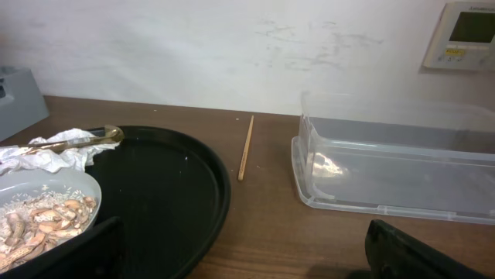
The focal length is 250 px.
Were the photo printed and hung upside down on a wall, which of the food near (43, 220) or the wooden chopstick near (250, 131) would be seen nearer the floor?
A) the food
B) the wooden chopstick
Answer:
B) the wooden chopstick
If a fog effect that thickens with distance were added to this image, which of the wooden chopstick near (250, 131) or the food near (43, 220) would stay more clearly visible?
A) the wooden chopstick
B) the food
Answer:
B) the food
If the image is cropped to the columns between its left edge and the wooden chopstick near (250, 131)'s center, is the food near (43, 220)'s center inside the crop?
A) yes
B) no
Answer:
A) yes
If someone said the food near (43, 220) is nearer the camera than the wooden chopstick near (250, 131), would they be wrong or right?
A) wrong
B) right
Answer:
B) right
